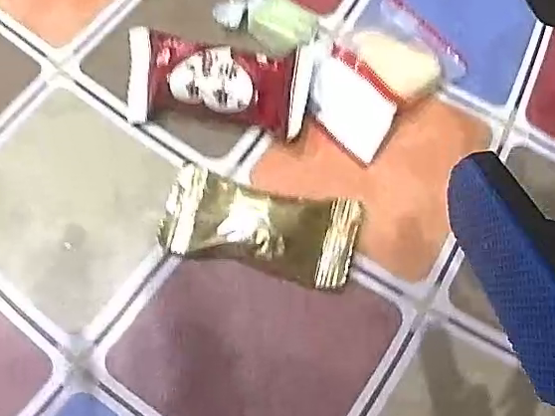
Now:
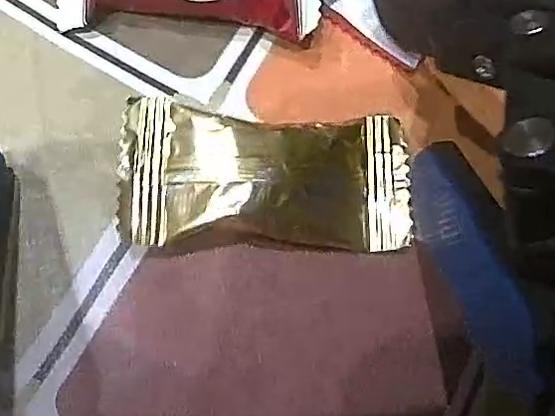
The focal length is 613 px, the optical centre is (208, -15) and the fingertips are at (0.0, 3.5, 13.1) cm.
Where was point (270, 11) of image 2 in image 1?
[268, 121]
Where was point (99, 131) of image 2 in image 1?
[151, 191]
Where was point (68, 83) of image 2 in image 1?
[132, 157]
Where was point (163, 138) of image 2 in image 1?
[194, 197]
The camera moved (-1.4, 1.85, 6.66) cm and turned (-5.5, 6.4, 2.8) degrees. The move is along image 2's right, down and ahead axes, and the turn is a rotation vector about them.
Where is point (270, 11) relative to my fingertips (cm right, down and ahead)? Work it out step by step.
Same point in image 1: (268, 121)
Lens distortion: small
With the camera's turn undone = (268, 121) rotated by (5.5, -6.4, -2.8) degrees = (204, 58)
Shift in x = 204 - 270 = -66 px
Pixels from centre = 204 - 208 = -4 px
Depth = (focal length × move right - pixels from centre × move ahead) / shift = (613 × (-1.4) - (-4) × 6.66) / (-66) = (-858.2 - (-26.64)) / (-66) = -831.56 / (-66) = 12.6 cm
Right of the camera = (x - centre x) × depth / focal length = (270 - 208) × 12.6 / 613 = 1.3 cm
Down from the camera = (y - centre y) × depth / focal length = (11 - (-15)) × 12.6 / 613 = 0.5 cm
From the fingertips = (right, down, depth) - fingertips = (1.3, 0.5, 12.6) - (0.0, 3.5, 13.1) = (1.3, -3.0, -0.5) cm
Between the fingers? no
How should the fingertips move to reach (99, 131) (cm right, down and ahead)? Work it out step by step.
Same point in image 1: (151, 191)
Lens distortion: small
With the camera's turn undone = (151, 191) rotated by (5.5, -6.4, -2.8) degrees = (92, 134)
Shift in x = 92 - 99 = -7 px, too small to triangulate
Estimated depth ≈ 12.7 cm
Right of the camera = (x - centre x) × depth / focal length = (99 - 208) × 12.7 / 613 = -2.3 cm
Down from the camera = (y - centre y) × depth / focal length = (131 - (-15)) × 12.7 / 613 = 3.0 cm
From the fingertips = (right, down, depth) - fingertips = (-2.3, 3.0, 12.7) - (0.0, 3.5, 13.1) = (-2.3, -0.5, -0.4) cm
Between the fingers? maybe
